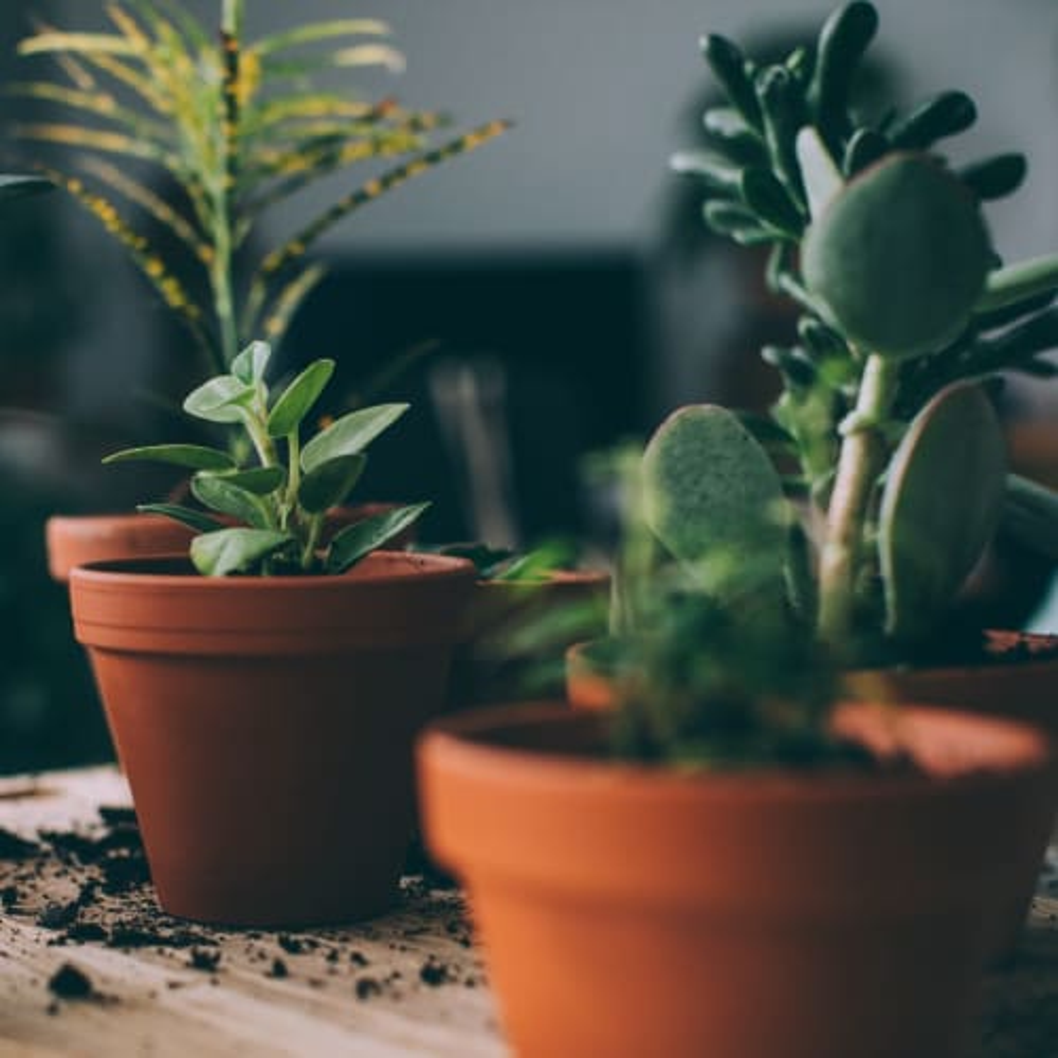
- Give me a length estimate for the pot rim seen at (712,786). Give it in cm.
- 12.1 centimetres.
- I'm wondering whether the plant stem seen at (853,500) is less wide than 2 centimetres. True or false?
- True.
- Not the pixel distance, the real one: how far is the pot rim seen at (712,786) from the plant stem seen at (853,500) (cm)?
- 15.4 centimetres.
